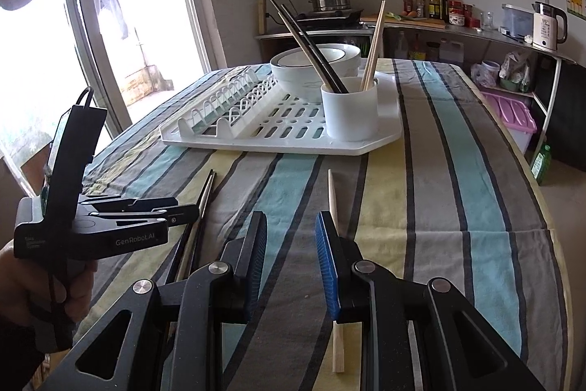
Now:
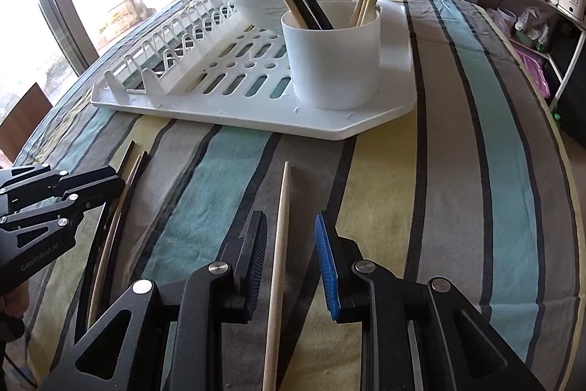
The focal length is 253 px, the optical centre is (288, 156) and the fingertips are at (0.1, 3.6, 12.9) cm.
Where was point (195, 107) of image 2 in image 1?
[263, 144]
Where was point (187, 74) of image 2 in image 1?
[247, 126]
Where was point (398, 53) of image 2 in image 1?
[390, 108]
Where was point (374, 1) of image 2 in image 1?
[373, 75]
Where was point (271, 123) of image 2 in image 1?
[317, 148]
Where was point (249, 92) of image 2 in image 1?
[298, 136]
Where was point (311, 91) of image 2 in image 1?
[339, 130]
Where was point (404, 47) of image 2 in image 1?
[394, 104]
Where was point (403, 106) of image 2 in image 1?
[394, 135]
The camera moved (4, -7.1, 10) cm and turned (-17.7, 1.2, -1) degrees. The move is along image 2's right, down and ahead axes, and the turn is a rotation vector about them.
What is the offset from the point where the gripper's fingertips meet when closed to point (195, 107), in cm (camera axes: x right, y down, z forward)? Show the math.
Same point in image 1: (263, 144)
Lens distortion: too large to triangulate
Estimated depth ≈ 19.9 cm
Right of the camera ≈ -7.8 cm
Down from the camera ≈ -4.1 cm
From the fingertips = (right, down, depth) - fingertips = (-7.8, -4.1, 19.9) - (0.1, 3.6, 12.9) = (-7.9, -7.7, 7.0) cm
Would closing now pinch that exact spot? no
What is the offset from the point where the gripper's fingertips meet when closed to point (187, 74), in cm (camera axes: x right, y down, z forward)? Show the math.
Same point in image 1: (247, 126)
Lens distortion: too large to triangulate
Estimated depth ≈ 24.4 cm
Right of the camera ≈ -10.7 cm
Down from the camera ≈ -8.7 cm
From the fingertips = (right, down, depth) - fingertips = (-10.7, -8.7, 24.4) - (0.1, 3.6, 12.9) = (-10.8, -12.3, 11.5) cm
Would closing now pinch that exact spot? no
